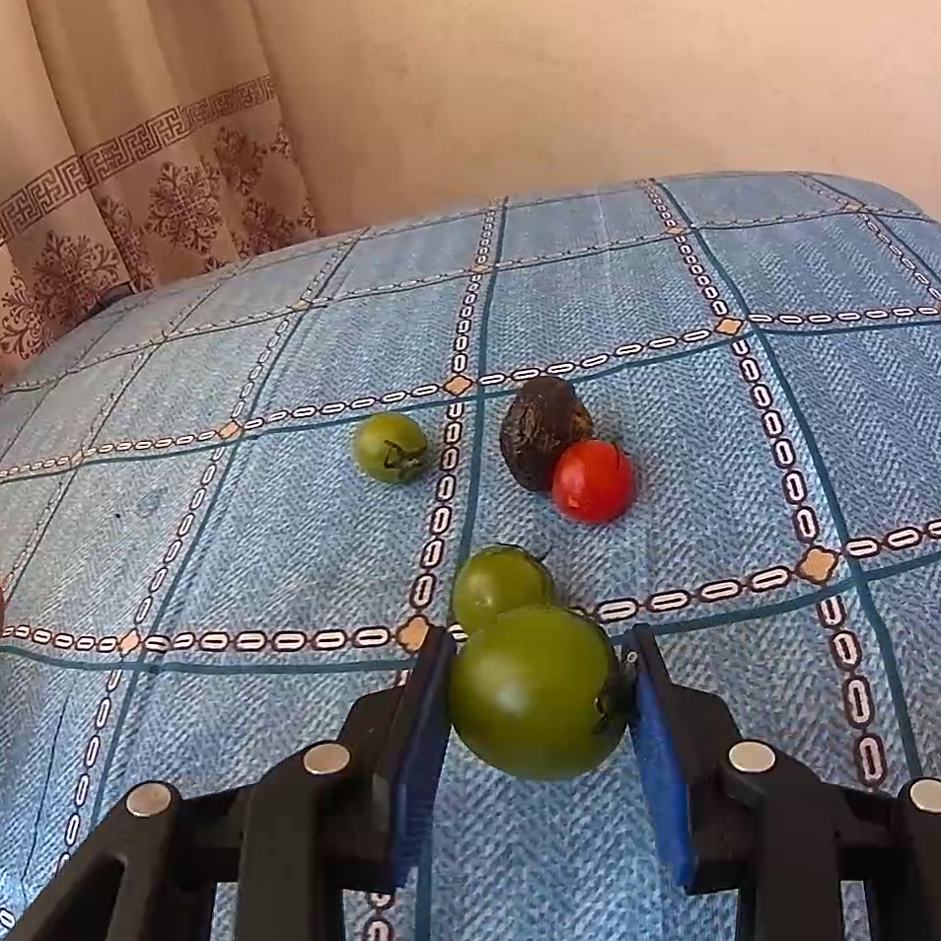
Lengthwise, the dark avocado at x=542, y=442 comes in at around 4 centimeters.
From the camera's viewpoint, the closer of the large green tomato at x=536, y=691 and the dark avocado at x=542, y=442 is the large green tomato.
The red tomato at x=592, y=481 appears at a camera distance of 19 centimeters.
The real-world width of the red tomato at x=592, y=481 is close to 3 centimeters.
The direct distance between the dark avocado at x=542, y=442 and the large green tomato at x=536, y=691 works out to 11 centimeters.
